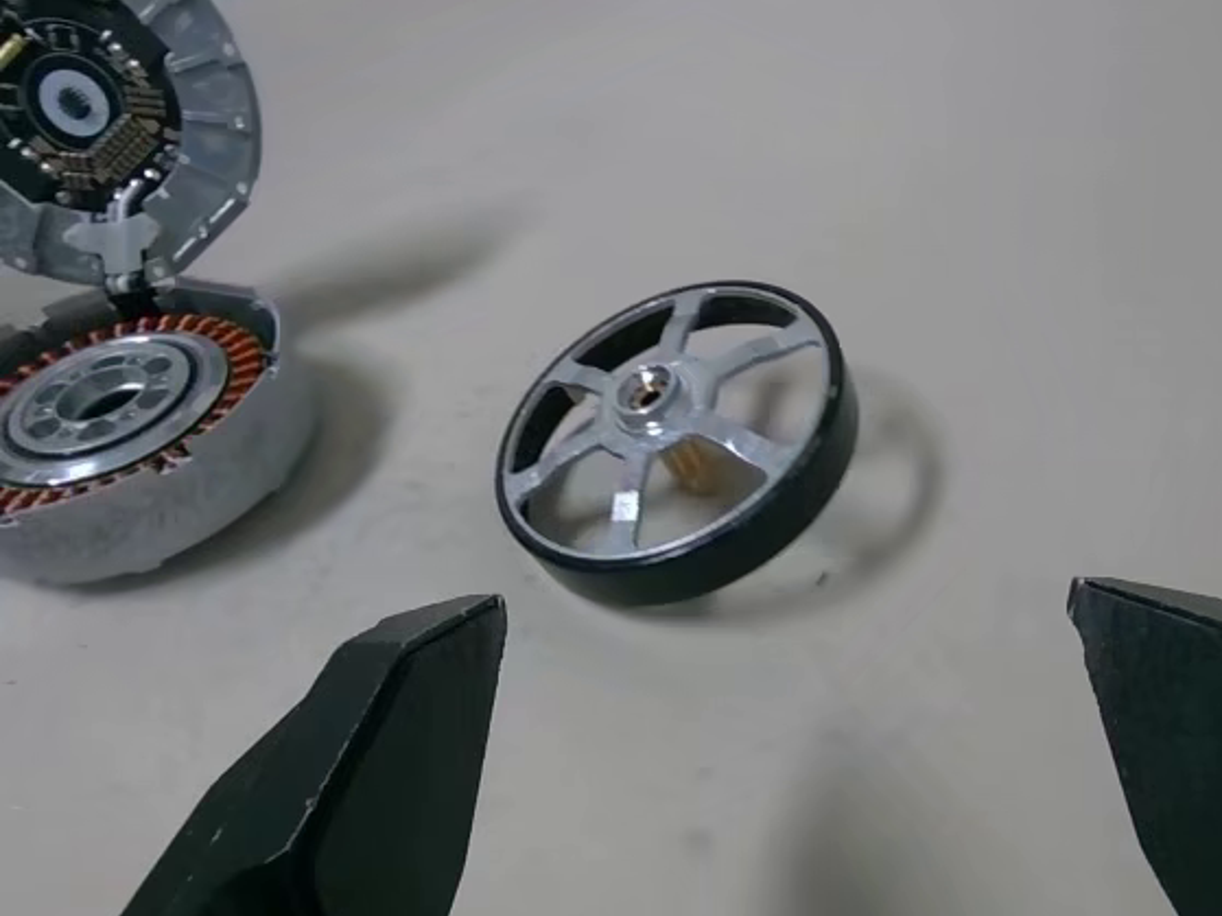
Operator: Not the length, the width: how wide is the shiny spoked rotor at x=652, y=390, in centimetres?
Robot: approximately 8.0 centimetres
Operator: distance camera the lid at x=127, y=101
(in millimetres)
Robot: approximately 215 millimetres
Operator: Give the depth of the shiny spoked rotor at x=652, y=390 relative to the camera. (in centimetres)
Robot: approximately 18.9 centimetres
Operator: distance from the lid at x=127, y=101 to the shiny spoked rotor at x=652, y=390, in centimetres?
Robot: approximately 15.9 centimetres
